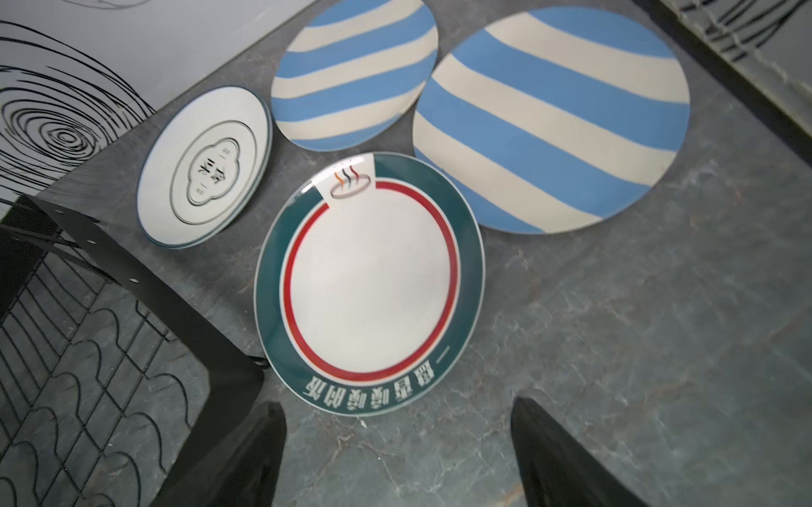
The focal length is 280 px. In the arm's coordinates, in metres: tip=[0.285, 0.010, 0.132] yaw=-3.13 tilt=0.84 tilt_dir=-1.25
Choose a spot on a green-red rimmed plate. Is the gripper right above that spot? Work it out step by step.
Green-red rimmed plate: pixel (370, 282)
Where the gripper would land: (455, 383)
Gap right in the image: about -0.067 m
Gap up in the image: about 0.074 m
Image right, in the arm's axes = (cos(yaw), sin(yaw)) = (cos(-3.13), sin(-3.13)) = (-1.000, -0.012)
Image up, in the arm's axes = (-sin(yaw), cos(yaw)) = (0.012, -1.000)
Move = gap right * image right + gap up * image up = -0.067 * (-1.000, -0.012) + 0.074 * (0.012, -1.000) = (0.068, -0.073) m
New position = tip + move = (0.285, 0.010) + (0.068, -0.073) = (0.353, -0.063) m
Distance to move = sqrt(0.068^2 + (-0.073)^2) = 0.100 m
Lined up (within 0.02 m)? 0.100 >= 0.02, so no
